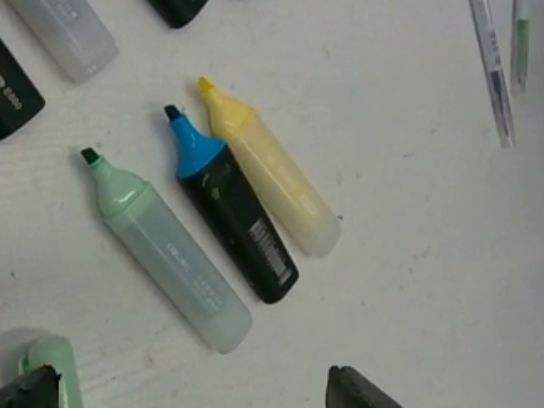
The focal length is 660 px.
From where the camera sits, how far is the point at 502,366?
44.3cm

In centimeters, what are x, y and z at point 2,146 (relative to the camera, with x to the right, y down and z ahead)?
(-9.5, -2.0, 22.8)

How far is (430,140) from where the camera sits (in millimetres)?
406

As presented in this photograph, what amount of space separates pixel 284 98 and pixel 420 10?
136 mm

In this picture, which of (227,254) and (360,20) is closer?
(227,254)

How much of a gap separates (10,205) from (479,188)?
0.312 m

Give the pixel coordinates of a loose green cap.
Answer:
[62,400]

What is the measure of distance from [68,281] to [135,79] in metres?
0.086

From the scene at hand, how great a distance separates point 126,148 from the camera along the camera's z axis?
262mm

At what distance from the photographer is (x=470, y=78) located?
0.444 metres

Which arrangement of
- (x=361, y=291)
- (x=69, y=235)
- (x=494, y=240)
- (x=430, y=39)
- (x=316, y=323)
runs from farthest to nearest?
(x=494, y=240), (x=430, y=39), (x=361, y=291), (x=316, y=323), (x=69, y=235)

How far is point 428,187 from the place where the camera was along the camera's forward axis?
401 mm

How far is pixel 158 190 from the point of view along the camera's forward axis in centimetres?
27.0

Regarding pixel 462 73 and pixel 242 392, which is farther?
pixel 462 73

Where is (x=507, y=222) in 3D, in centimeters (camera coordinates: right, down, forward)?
(16.3, 1.4, 46.3)

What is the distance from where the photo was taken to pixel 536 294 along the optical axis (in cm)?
48.2

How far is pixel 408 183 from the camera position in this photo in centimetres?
38.8

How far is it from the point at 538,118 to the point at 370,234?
217 millimetres
